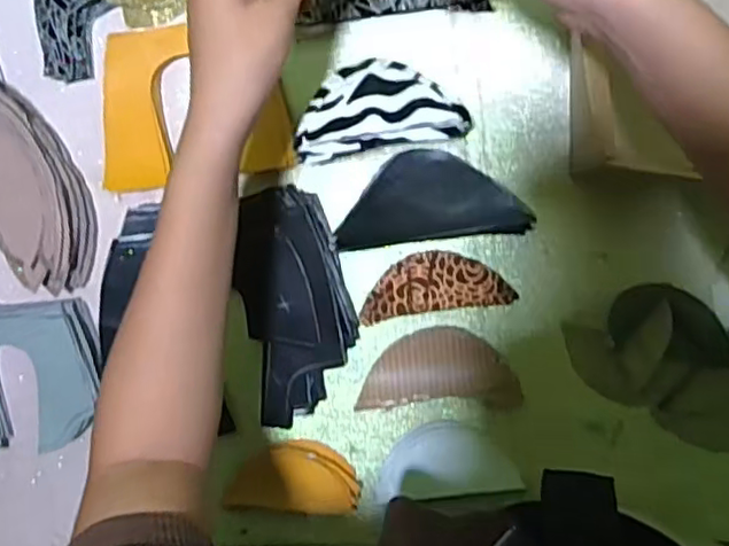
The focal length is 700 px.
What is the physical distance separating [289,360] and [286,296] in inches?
2.09

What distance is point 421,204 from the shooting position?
20.83 inches

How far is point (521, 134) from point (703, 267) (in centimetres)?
16.9

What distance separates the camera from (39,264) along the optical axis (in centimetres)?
54.6

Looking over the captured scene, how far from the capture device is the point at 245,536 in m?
0.593

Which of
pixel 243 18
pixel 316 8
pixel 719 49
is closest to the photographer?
pixel 719 49

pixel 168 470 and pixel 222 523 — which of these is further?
pixel 222 523

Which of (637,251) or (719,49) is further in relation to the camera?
(637,251)

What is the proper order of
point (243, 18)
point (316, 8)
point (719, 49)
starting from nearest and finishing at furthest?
point (719, 49) < point (243, 18) < point (316, 8)

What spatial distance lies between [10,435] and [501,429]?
1.417ft

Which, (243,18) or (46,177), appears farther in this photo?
(46,177)

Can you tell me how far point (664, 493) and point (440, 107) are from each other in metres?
0.348

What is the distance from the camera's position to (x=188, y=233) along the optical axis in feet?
1.223

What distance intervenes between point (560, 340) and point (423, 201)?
157 mm

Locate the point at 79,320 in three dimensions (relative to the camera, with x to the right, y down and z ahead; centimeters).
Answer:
(-24.0, 4.0, 57.9)

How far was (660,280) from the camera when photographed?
1.785 ft

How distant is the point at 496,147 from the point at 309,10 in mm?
179

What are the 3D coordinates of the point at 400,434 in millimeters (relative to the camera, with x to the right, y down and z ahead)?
(29, 134, 582)

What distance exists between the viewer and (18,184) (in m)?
0.539

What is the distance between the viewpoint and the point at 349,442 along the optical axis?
0.583m

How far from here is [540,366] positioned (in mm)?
565

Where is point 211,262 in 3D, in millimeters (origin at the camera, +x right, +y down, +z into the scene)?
(-84, -6, 381)

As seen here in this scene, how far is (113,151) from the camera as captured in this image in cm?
56.8
